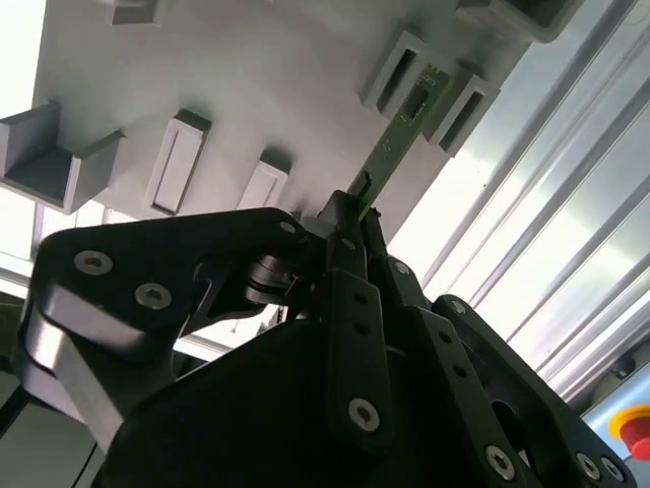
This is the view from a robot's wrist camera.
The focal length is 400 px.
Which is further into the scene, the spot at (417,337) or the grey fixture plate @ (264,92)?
The grey fixture plate @ (264,92) is further away.
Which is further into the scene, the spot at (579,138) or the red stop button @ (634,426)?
The red stop button @ (634,426) is further away.
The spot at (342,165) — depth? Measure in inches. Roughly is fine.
Roughly 9 in.
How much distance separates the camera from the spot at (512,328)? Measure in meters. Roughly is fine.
I'd estimate 0.28 m.
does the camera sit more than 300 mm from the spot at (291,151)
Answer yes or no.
no
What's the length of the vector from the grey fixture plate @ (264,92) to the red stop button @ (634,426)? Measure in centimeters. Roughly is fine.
I'd say 32 cm.
